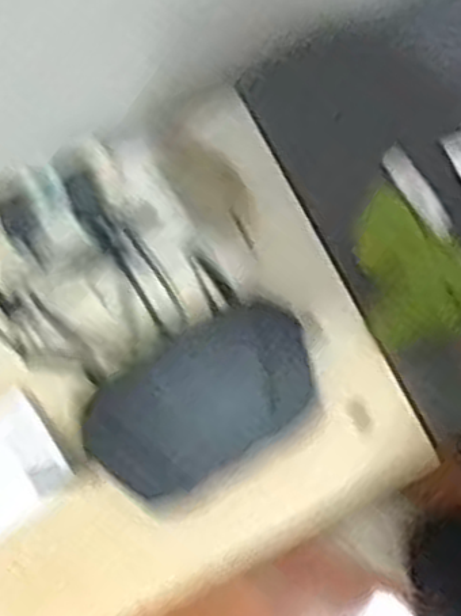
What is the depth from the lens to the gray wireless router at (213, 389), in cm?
94.9
